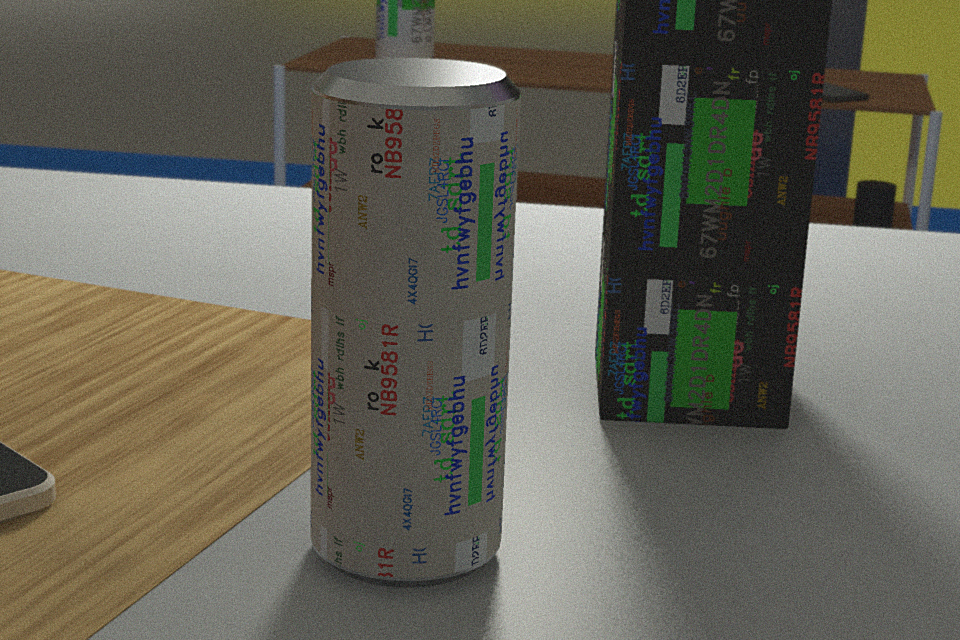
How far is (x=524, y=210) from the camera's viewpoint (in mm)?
823

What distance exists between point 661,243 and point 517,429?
0.079m

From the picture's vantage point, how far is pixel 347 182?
0.389 m

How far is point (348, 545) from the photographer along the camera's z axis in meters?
0.418

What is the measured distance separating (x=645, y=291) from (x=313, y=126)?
0.166 m

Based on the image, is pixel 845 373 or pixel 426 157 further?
pixel 845 373

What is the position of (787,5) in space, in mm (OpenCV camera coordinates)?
(96, -99, 497)

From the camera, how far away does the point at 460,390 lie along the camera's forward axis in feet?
1.326

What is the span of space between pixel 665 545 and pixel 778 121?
14.6 centimetres

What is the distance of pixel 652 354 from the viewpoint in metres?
0.534

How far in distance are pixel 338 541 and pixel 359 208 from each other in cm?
9.2

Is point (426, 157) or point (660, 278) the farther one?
point (660, 278)

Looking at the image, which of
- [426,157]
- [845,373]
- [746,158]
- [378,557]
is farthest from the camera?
[845,373]

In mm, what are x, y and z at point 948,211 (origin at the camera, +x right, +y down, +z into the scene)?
(1412, -327, 4771)

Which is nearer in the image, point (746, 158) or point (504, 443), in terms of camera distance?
point (504, 443)

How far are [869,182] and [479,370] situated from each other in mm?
1794

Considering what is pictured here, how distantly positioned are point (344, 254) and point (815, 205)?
198.5cm

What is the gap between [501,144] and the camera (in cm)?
39.2

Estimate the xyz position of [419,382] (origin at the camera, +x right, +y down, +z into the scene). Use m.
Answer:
(-0.015, 0.016, 0.400)

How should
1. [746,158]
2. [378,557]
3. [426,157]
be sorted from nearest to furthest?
1. [426,157]
2. [378,557]
3. [746,158]

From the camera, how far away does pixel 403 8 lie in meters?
2.136

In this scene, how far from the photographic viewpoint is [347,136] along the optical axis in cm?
38.5

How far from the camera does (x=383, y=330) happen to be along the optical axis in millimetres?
396
